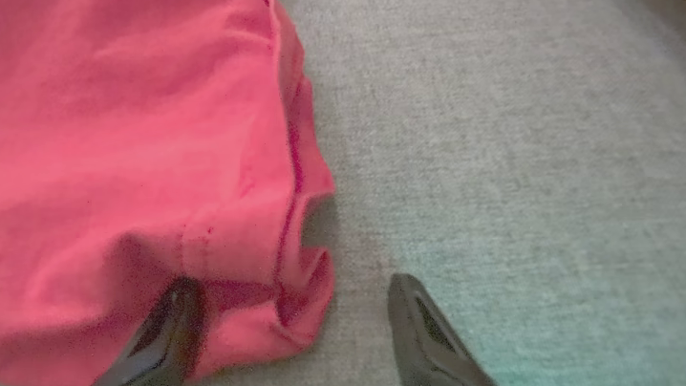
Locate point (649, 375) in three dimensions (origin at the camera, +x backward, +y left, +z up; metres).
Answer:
(-0.090, -0.057, -0.034)

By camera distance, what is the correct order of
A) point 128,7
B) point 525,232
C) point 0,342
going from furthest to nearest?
point 128,7, point 525,232, point 0,342

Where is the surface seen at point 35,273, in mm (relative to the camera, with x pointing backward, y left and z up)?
(-96, 68, -17)

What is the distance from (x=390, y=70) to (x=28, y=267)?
0.376ft

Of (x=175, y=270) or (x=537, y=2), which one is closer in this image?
(x=175, y=270)

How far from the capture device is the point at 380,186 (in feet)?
0.400

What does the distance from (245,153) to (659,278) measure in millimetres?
92

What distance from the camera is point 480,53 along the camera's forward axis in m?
0.157

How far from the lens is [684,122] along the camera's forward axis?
5.20 inches

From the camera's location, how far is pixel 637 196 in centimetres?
11.7

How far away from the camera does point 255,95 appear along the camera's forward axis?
123 millimetres

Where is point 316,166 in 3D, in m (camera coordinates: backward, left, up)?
(-0.114, 0.006, 0.006)

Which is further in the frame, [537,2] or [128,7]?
[537,2]

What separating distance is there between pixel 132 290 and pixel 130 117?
0.057m

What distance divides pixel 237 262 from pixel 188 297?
0.044ft

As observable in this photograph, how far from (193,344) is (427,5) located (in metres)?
0.144

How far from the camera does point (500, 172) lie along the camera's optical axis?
0.404 ft

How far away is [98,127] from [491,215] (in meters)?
0.106

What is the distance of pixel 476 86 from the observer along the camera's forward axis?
14.5 cm

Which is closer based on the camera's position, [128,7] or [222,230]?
[222,230]

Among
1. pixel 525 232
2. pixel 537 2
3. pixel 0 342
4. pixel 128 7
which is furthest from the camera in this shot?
pixel 537 2

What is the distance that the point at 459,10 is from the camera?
6.89 inches

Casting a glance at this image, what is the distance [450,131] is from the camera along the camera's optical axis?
133 mm
